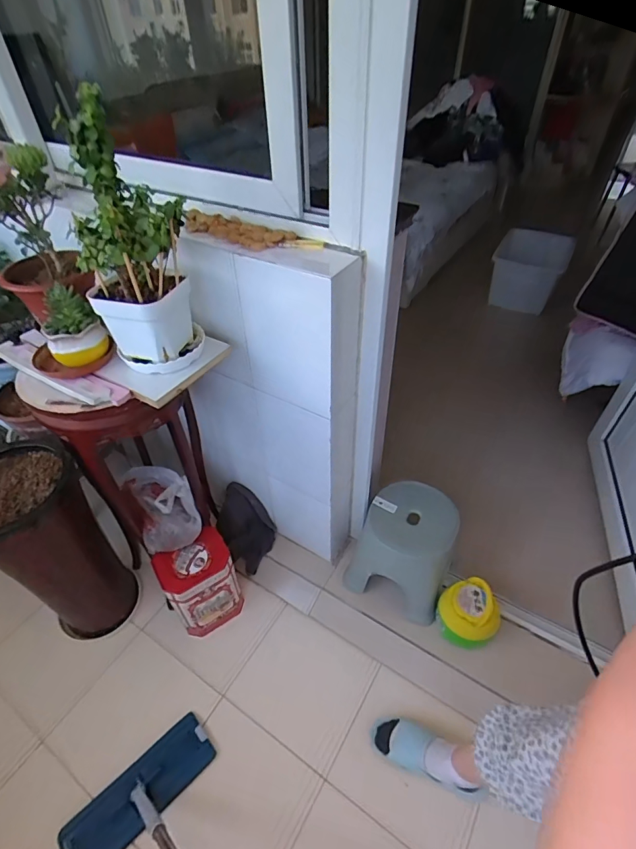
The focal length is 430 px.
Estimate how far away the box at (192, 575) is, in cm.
114.7
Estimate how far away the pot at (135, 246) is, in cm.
70.2
